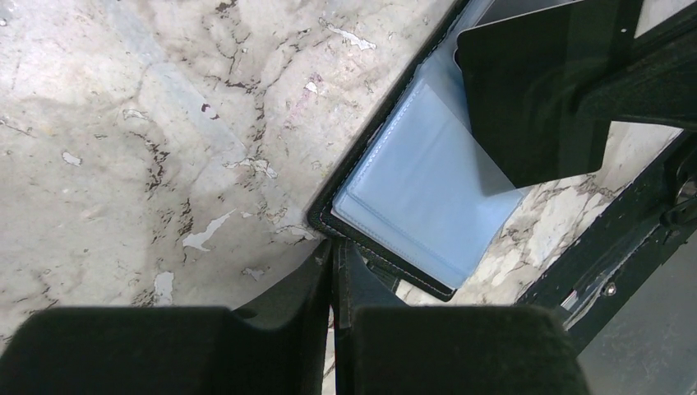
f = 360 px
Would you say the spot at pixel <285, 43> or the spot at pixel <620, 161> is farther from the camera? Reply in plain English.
Out of the spot at pixel <285, 43> and the spot at pixel <620, 161>, the one further from the camera is the spot at pixel <620, 161>.
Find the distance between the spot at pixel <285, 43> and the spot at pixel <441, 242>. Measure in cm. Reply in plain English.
Measured point to point, the spot at pixel <285, 43> and the spot at pixel <441, 242> are 11.0 centimetres apart.
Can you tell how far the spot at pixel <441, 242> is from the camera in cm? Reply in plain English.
The spot at pixel <441, 242> lies at roughly 16.9 centimetres from the camera.
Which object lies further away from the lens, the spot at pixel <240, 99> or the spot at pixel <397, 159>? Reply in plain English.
From the camera's viewpoint, the farther of the spot at pixel <240, 99> and the spot at pixel <397, 159> is the spot at pixel <397, 159>.
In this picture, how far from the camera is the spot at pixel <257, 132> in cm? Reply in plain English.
In this image, the depth of the spot at pixel <257, 132> is roughly 12.3 centimetres.
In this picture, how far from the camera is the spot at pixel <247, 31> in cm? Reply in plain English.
The z-distance from the camera to the spot at pixel <247, 31> is 11.1 centimetres.
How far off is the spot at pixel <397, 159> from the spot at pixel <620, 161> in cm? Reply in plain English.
As the crow flies, the spot at pixel <620, 161> to the spot at pixel <397, 159> is 18.7 centimetres.
